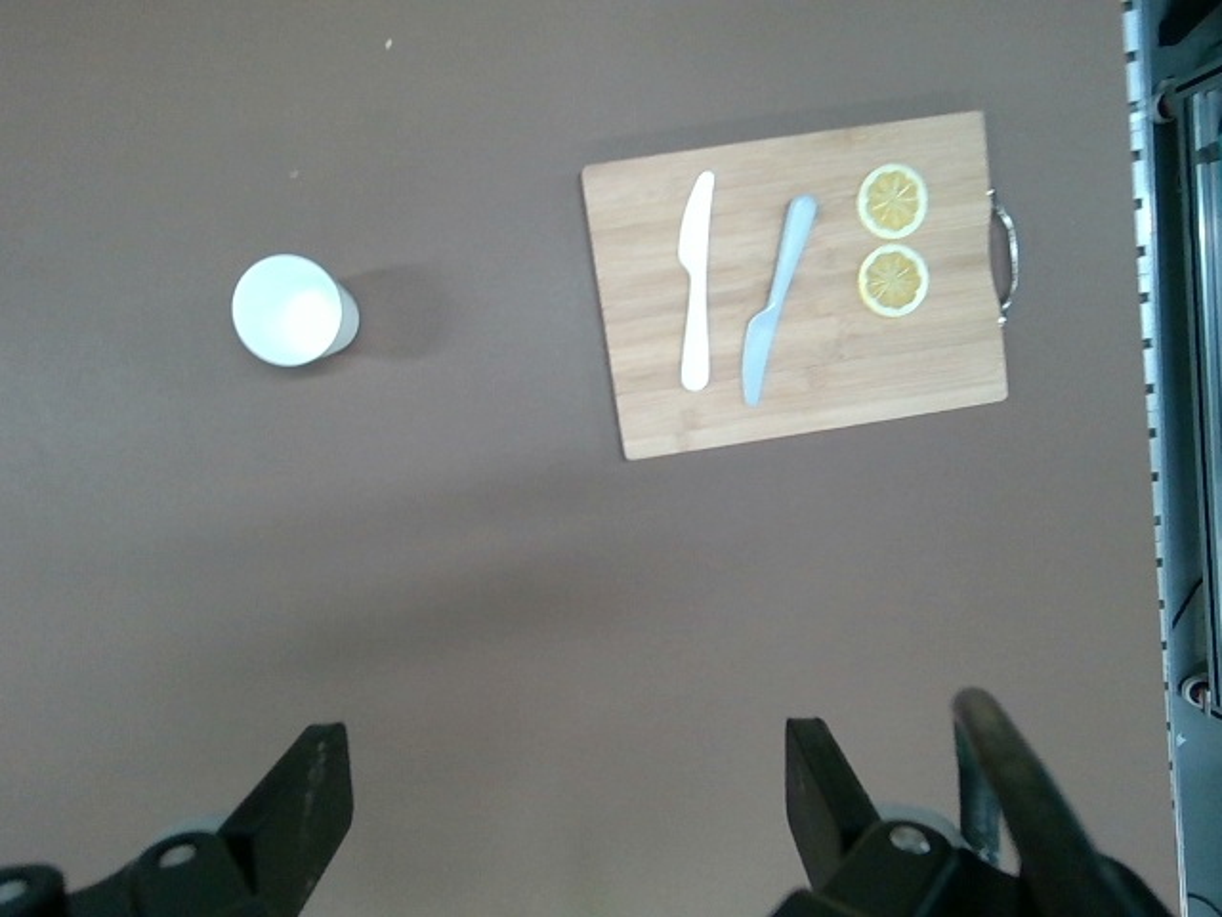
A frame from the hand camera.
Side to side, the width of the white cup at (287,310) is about 3.1 in.
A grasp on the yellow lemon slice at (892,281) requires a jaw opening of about 2.3 in.
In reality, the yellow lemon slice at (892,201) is 2.2 in wide.
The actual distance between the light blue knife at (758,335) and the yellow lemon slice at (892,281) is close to 4.7 in.
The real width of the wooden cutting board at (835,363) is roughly 12.6 in.
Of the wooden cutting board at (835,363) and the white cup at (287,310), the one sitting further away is the wooden cutting board.
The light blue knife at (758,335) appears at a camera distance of 23.7 in.
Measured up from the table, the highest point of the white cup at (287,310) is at 3.2 in.
